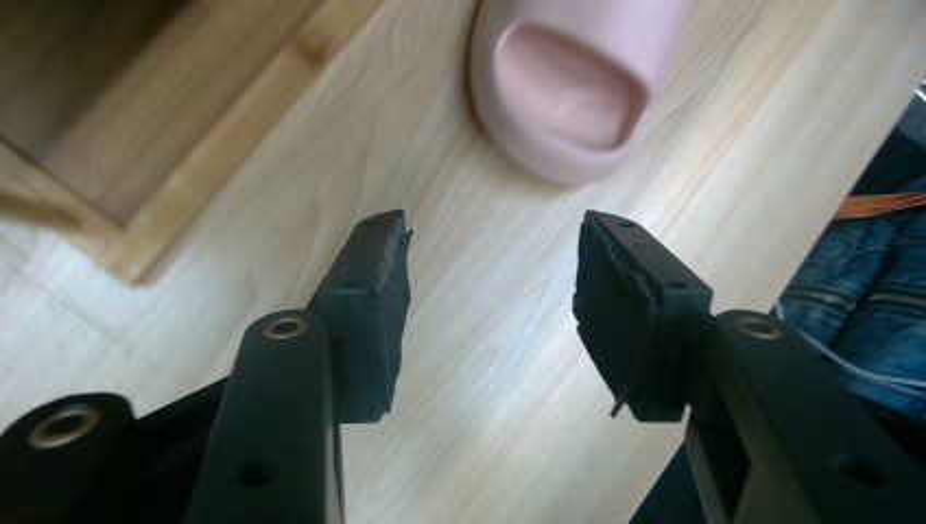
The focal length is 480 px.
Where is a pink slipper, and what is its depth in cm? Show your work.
Location: (571, 57)
Edges: (472, 91), (654, 91)
Span in pixels = 654 - 472 = 182 px
True span ~ 9.3 cm
Depth = focal length * true span / span in pixels = 480 * 9.3 / 182 = 24.5 cm
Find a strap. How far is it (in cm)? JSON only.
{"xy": [865, 206], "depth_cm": 35.7}
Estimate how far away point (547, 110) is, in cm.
26.1
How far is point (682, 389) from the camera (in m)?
0.083
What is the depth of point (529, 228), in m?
0.277
